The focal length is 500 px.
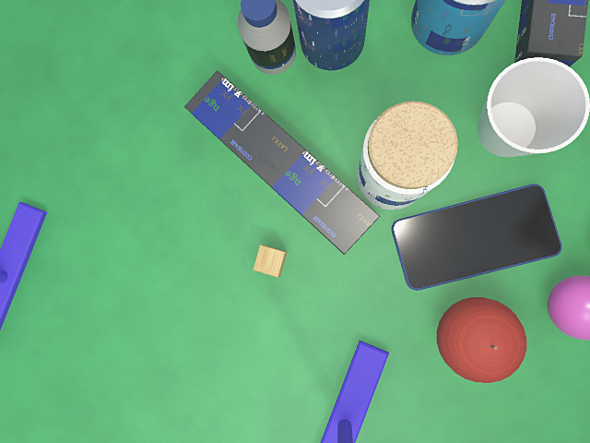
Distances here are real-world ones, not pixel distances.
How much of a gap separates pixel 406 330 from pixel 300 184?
0.582ft

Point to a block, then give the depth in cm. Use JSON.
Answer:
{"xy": [270, 260], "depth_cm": 48.4}

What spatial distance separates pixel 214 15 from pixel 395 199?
29.1 centimetres

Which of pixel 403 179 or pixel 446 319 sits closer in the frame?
pixel 403 179

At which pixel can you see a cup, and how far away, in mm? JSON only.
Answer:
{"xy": [533, 109], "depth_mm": 488}

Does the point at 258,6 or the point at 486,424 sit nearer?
the point at 258,6

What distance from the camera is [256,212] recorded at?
0.514m

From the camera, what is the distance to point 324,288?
1.649 ft

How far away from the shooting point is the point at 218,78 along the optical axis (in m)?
0.490

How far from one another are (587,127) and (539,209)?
0.310ft

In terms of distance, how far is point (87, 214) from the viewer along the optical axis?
1.739 ft

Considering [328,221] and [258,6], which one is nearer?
[258,6]

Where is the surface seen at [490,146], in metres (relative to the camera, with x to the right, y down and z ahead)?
(0.183, -0.070, 0.474)

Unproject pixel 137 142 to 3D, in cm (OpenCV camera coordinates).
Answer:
(-16.9, -8.5, 53.1)

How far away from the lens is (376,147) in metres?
0.358

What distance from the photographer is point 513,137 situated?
494mm

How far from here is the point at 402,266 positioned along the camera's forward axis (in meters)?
0.491

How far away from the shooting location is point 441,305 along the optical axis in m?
0.492

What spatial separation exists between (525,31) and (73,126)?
18.54 inches
